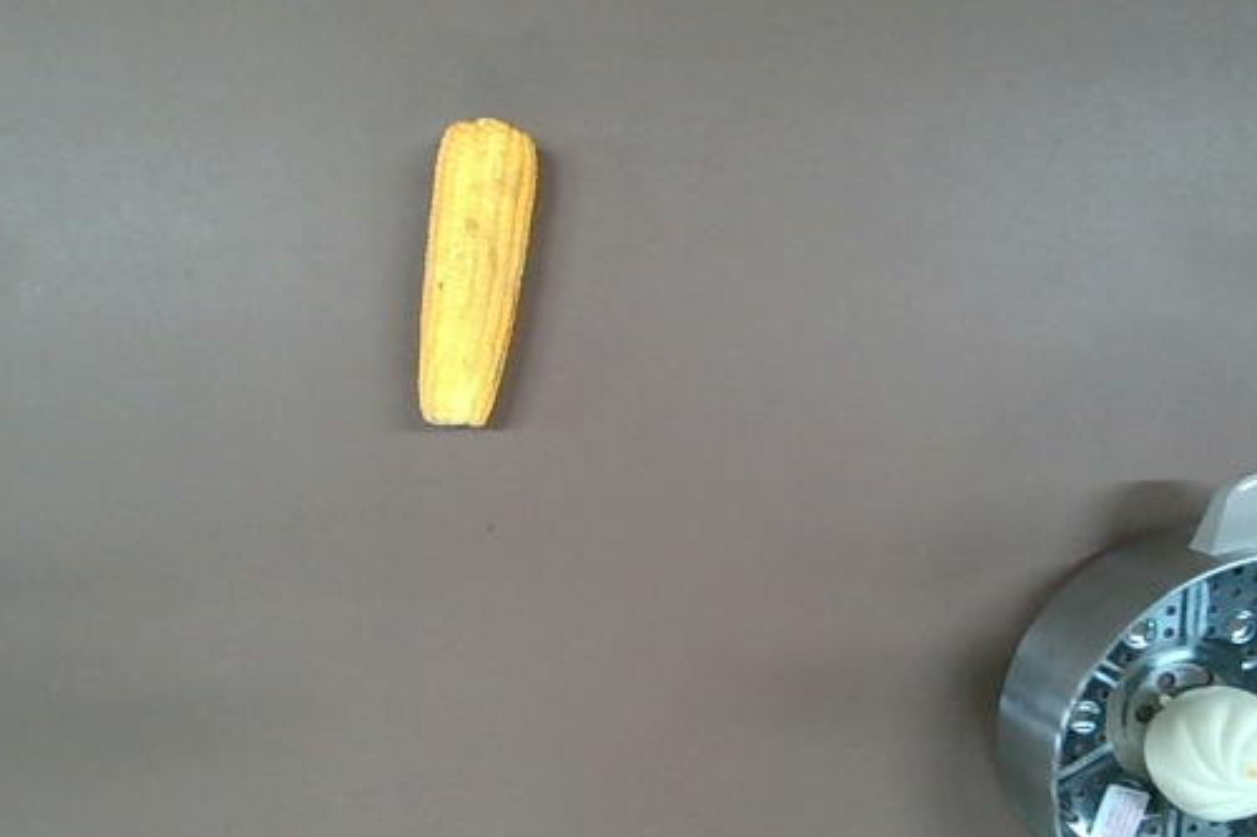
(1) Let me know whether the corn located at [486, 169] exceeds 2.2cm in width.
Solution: Yes
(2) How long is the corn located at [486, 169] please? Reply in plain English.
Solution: Around 15cm, longest side.
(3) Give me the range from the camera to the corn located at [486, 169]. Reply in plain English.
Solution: Maybe 48cm.
